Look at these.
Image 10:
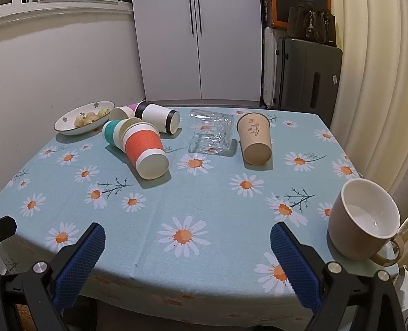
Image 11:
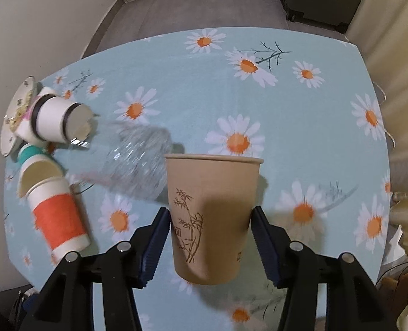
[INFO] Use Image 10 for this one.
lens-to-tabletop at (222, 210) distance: 0.9 ft
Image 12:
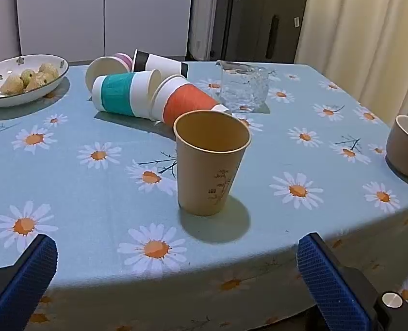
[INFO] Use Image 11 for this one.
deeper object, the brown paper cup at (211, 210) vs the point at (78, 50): the point at (78, 50)
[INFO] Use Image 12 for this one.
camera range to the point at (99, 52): 5.2 ft
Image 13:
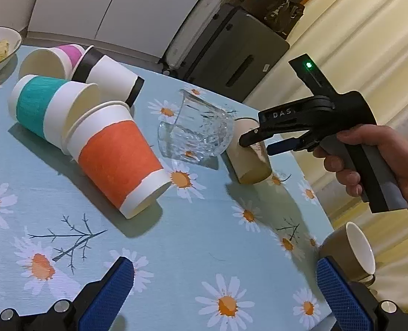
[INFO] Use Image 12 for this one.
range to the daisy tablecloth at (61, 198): 1.0 ft
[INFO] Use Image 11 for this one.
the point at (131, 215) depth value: 0.6 ft
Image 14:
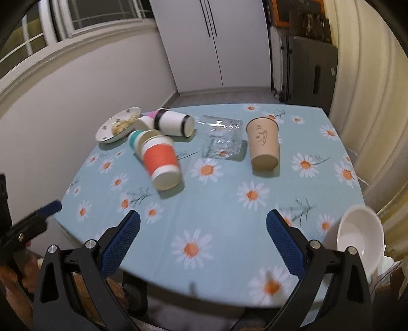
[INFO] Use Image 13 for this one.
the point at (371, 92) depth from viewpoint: 2.4 ft
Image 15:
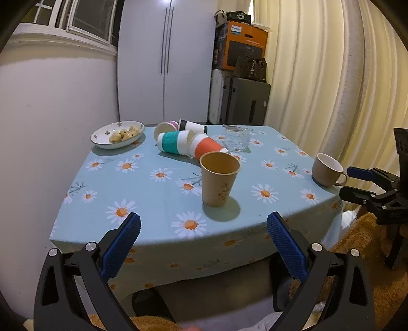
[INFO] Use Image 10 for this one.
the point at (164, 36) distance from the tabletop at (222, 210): 5.2 ft
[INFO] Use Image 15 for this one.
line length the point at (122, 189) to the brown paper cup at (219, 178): 0.7 ft
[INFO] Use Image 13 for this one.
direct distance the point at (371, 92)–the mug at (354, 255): 2.6 ft
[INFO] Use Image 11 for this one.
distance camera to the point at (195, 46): 0.7 ft
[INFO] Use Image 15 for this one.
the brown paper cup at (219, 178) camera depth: 0.8 ft
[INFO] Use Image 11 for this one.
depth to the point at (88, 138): 0.7 ft
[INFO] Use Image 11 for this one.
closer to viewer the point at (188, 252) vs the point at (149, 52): the point at (188, 252)
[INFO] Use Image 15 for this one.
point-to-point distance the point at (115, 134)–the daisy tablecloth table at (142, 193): 0.9 ft
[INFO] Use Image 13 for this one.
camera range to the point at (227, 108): 1.6 ft
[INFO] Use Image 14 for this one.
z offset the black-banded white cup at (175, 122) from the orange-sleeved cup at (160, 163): 0.3 ft
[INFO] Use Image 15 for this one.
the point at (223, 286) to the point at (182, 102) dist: 5.4 ft
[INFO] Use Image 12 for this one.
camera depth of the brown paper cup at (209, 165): 0.8 ft
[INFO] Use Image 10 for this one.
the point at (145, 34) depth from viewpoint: 4.5 ft
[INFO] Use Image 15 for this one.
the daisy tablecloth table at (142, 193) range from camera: 1.0 ft
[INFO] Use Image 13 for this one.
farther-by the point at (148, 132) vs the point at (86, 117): 0.4 ft
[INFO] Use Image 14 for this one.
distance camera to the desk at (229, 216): 0.8 ft
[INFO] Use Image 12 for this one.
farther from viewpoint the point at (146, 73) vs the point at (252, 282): the point at (146, 73)
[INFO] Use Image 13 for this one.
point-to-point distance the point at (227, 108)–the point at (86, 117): 1.2 ft
